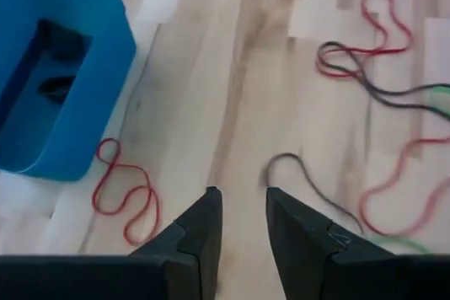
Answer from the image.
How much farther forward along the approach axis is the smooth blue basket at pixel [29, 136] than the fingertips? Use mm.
The smooth blue basket at pixel [29, 136] is 166 millimeters ahead.
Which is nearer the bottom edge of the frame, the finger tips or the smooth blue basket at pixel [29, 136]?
The finger tips are closer to the bottom edge than the smooth blue basket at pixel [29, 136].
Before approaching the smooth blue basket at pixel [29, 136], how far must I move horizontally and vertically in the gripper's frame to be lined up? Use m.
The sideways and vertical offset from the gripper's axis to the smooth blue basket at pixel [29, 136] is 0.205 meters to the left and 0.024 meters down.
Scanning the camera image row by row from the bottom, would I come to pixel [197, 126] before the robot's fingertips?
No.
